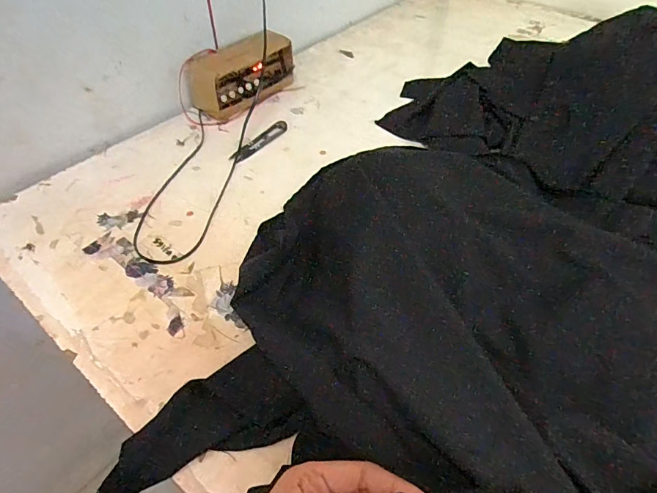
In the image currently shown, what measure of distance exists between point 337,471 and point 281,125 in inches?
21.38

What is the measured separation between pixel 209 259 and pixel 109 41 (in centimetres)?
36.0

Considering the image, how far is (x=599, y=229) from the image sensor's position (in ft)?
1.48

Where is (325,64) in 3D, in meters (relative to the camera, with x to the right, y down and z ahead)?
(-0.006, -0.357, 0.823)

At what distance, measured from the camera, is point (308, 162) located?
624 millimetres

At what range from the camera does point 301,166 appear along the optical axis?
616mm

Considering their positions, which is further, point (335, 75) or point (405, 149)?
point (335, 75)

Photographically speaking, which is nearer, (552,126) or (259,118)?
(552,126)

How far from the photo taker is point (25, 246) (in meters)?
0.51

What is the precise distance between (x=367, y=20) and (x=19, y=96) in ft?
2.39

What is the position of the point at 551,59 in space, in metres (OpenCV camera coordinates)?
(0.344, -0.288, 0.648)

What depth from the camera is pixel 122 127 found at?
0.64 meters

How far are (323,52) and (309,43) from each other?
41 mm

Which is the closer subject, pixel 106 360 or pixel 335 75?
pixel 106 360

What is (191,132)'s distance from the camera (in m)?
0.66

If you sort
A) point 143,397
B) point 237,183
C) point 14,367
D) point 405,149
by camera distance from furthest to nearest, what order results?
point 14,367 > point 237,183 > point 405,149 > point 143,397

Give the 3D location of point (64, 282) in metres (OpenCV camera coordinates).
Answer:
(-0.301, 0.041, 0.477)

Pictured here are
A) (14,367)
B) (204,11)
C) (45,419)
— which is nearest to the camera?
(204,11)

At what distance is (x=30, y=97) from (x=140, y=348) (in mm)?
365

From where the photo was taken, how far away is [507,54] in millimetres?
688

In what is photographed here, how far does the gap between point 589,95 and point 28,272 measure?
0.76m

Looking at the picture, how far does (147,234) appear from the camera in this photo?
0.52 meters

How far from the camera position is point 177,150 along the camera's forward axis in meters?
0.63
